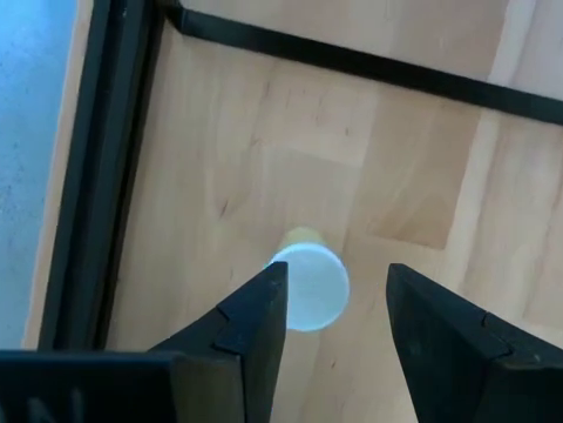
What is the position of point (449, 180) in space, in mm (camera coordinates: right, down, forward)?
(79, -15, 174)

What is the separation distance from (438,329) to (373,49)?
5.48 inches

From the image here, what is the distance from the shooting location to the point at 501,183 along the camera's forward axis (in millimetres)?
171

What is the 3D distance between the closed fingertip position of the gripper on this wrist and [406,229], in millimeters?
81

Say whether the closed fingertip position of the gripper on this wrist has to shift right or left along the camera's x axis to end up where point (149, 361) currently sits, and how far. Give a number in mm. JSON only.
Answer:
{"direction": "left", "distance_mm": 29}

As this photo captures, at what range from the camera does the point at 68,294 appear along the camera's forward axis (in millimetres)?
168

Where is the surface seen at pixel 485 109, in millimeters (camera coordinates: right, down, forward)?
(94, -47, 170)

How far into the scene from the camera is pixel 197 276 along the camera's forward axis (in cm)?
18.8

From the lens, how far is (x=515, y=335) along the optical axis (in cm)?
6.2

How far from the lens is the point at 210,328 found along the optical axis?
0.220ft

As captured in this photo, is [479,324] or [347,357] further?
[347,357]

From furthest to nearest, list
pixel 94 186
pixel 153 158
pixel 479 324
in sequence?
1. pixel 153 158
2. pixel 94 186
3. pixel 479 324

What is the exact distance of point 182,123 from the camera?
0.18 meters

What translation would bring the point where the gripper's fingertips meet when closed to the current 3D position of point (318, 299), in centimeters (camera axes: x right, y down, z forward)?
(-0.5, 0.8, 1.2)

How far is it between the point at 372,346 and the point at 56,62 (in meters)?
0.69

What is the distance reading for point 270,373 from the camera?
0.268 ft

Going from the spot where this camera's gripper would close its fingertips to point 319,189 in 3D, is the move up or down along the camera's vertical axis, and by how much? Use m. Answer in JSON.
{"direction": "up", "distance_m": 0.030}

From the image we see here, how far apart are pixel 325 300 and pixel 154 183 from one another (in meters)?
0.11

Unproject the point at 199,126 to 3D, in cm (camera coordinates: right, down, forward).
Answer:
(-3.8, -4.0, 18.3)

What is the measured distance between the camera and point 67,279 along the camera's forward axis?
0.17 metres

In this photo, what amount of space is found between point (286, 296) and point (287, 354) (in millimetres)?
104

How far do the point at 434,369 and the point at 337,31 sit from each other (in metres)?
0.15

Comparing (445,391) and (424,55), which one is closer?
(445,391)

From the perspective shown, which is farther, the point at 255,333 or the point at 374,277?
the point at 374,277

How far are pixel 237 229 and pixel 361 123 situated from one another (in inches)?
3.04

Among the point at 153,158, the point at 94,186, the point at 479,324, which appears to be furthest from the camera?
the point at 153,158

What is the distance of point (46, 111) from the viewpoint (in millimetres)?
653
